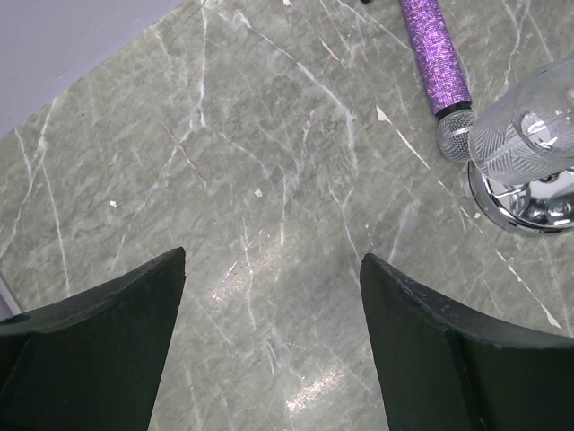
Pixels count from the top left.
Say whether point (386, 49) is located less than 0.2 m from the camera that shot this.
(A) No
(B) Yes
(A)
Camera-to-purple glitter microphone located at (435, 58) range?
(A) 0.394 m
(B) 0.213 m
(C) 0.115 m
(A)
Which has the larger depth value, point (375, 128) or point (486, 351)?
(A) point (375, 128)
(B) point (486, 351)
(A)
Please estimate how far point (352, 51) lies from the purple glitter microphone located at (435, 58).
(A) 0.053 m
(B) 0.101 m
(C) 0.028 m
(B)
How far do you reckon point (386, 49) is from point (231, 146)?
(A) 0.227 m
(B) 0.113 m
(C) 0.457 m
(A)
Compute the norm of the vector from point (486, 351) to point (106, 234).
(A) 4.754 m
(B) 2.183 m
(C) 0.460 m
(D) 1.003 m
(C)
depth from camera for point (352, 51)
(A) 0.437 m
(B) 0.243 m
(C) 0.135 m
(D) 0.786 m
(A)
What depth does the camera see point (160, 81) at?
(A) 0.453 m
(B) 0.645 m
(C) 0.917 m
(D) 0.318 m
(A)
